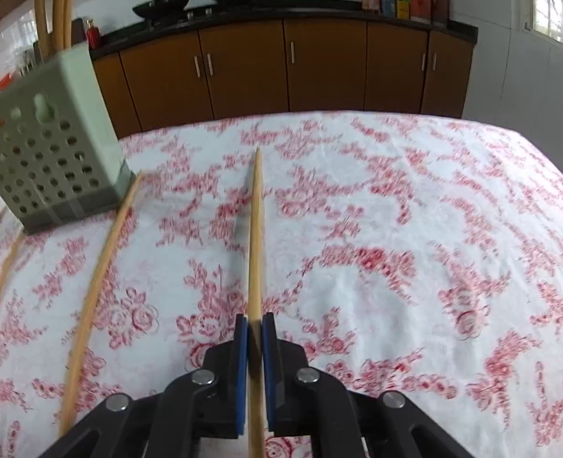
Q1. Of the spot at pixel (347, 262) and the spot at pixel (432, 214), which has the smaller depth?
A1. the spot at pixel (347, 262)

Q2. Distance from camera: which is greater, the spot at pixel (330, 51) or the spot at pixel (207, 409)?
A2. the spot at pixel (330, 51)

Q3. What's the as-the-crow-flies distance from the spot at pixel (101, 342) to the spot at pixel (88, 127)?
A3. approximately 150 millimeters

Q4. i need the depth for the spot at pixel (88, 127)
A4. approximately 158 millimeters

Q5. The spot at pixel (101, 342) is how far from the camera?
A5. approximately 124 millimeters

